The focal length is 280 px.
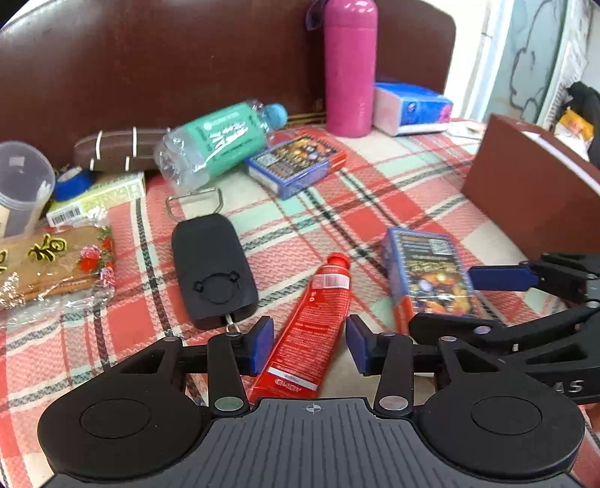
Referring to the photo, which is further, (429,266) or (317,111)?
(317,111)

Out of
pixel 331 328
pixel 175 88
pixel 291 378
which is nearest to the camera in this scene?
pixel 291 378

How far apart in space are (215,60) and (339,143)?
18.4 centimetres

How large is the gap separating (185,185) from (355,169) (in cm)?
17.7

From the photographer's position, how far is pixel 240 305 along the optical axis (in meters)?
0.160

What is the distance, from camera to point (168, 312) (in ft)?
0.540

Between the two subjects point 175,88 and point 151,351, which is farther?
point 175,88

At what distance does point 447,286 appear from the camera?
0.174 metres

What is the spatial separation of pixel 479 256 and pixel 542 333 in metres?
0.163

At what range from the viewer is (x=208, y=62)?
0.804ft

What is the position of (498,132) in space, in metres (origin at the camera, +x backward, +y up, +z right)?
(-0.218, 0.127, 0.195)

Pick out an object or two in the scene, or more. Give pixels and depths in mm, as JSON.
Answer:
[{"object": "red tube", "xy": [315, 330], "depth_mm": 159}]

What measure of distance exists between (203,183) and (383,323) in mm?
182

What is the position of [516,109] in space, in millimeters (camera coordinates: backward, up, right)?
(-765, 585, 831)

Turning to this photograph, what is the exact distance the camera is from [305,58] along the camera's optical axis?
0.302 meters

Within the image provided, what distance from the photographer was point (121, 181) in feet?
0.750

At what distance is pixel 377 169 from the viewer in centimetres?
29.7

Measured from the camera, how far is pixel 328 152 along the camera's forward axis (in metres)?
0.274
